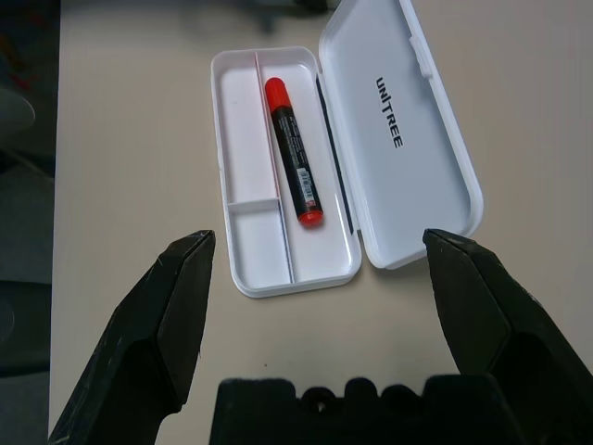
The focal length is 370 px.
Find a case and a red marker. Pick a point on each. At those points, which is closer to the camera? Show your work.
Case: pixel (392, 169), depth ~ 22.2 cm
Red marker: pixel (306, 198), depth ~ 24.6 cm
Comparison: 22.2 < 24.6
Closer to the camera: case
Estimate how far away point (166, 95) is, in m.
0.288
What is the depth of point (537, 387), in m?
0.072
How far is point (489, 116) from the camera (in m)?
0.306
